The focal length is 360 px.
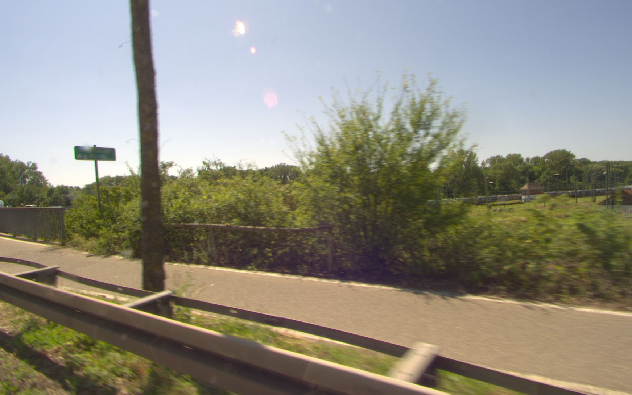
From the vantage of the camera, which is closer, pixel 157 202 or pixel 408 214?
pixel 157 202

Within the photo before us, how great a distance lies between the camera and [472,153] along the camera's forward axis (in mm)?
5722

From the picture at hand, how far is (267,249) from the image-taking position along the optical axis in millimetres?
6196

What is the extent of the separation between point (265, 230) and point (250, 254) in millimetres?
590

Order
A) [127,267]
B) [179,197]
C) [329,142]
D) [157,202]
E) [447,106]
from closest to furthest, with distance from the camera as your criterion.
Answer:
[157,202], [447,106], [329,142], [127,267], [179,197]

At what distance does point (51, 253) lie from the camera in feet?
27.0

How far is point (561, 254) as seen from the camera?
4.74 meters

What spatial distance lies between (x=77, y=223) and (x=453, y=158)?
9.12 m

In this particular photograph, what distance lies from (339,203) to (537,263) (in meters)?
2.72

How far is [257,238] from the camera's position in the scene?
6811 millimetres

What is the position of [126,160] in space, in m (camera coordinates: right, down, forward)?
(-5.18, -0.97, 9.62)

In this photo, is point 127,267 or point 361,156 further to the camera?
point 127,267

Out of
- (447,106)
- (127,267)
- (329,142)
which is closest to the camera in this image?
(447,106)

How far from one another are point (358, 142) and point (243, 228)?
101 inches

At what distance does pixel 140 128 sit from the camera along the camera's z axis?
3305mm

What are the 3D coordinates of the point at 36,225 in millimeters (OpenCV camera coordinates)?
(-8940, 858, 11157)

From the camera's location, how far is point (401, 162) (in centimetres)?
547

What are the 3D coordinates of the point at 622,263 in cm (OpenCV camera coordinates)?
(355, 73, 423)

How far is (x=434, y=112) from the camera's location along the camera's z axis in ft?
17.1

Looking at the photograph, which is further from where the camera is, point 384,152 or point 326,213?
point 326,213

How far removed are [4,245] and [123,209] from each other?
14.7ft

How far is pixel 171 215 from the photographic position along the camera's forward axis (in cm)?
721

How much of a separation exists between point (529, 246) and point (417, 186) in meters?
1.69
